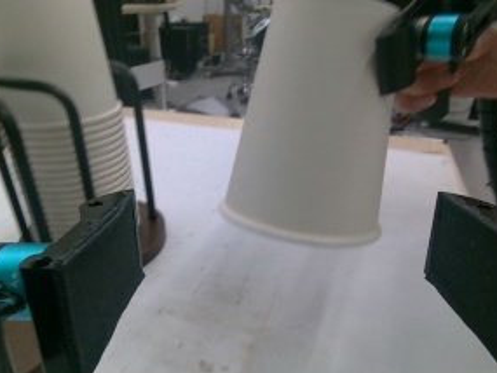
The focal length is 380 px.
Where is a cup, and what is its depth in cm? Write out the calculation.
Position in the image: (311, 122)
Opposite edges: (247, 113), (390, 126)
Span in pixels = sqrt((390 - 247)**2 + (126 - 113)**2) = 144 px
True span ~ 5.8 cm
Depth = focal length * true span / span in pixels = 380 * 5.8 / 144 = 15.3 cm
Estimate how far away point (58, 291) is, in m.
0.066
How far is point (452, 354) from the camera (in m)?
0.210
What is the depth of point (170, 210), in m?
0.348
